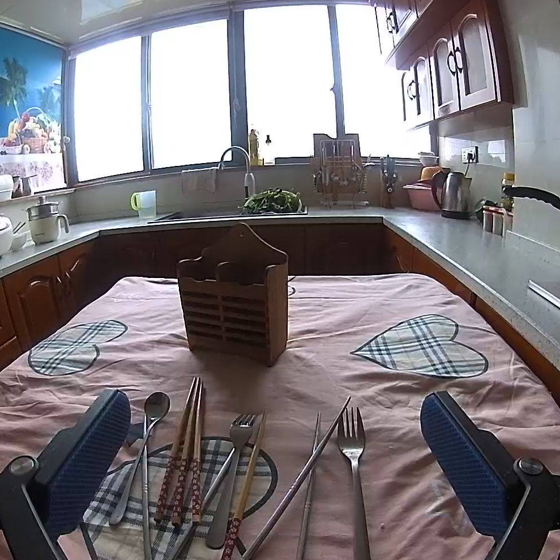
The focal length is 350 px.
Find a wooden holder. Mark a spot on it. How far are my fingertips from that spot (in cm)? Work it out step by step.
Where the fingertips would meet: pixel (276, 386), depth ≈ 12.9 cm
Wooden holder: pixel (234, 301), depth ≈ 46.9 cm
Forward = object depth - fingertip depth = 46.9 - 12.9 = 34.0 cm
Right of the fingertips ≈ -5.4 cm
Down from the fingertips ≈ -2.2 cm
Straight-line distance = √(forward² + right² + down²) = √(34.0² + (-5.4)² + (-2.2)²) = 34.5 cm
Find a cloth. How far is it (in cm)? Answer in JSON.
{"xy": [408, 468], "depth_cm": 27.1}
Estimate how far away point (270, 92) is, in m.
2.051
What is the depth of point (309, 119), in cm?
208.2
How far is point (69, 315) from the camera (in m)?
1.425
